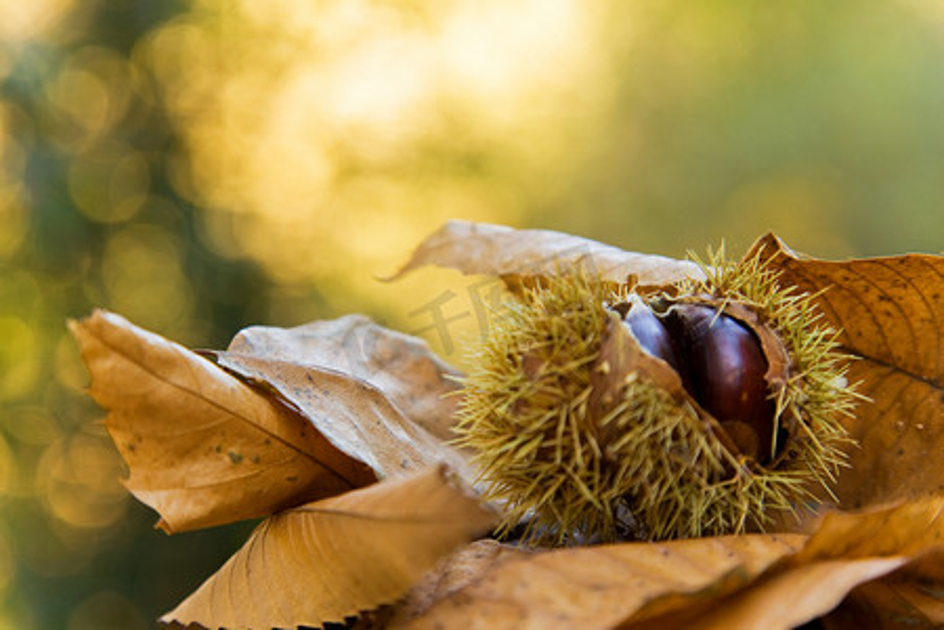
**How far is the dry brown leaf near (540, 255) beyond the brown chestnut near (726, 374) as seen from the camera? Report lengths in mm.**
I'd say 61 millimeters.

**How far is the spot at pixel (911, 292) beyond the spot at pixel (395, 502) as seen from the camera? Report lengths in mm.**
I'd say 53 millimeters.

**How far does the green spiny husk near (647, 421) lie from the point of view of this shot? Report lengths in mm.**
The depth is 208 millimeters.

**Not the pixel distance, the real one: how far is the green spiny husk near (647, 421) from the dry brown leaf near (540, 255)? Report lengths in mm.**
Looks like 79 millimeters.

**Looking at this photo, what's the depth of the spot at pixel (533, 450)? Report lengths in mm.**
About 218 millimeters from the camera.

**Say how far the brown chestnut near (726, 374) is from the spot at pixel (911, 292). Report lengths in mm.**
About 46 millimeters.

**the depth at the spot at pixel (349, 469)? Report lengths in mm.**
Somewhere near 225 millimeters.

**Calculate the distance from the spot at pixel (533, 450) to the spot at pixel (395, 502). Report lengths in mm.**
Estimated: 37 millimeters.

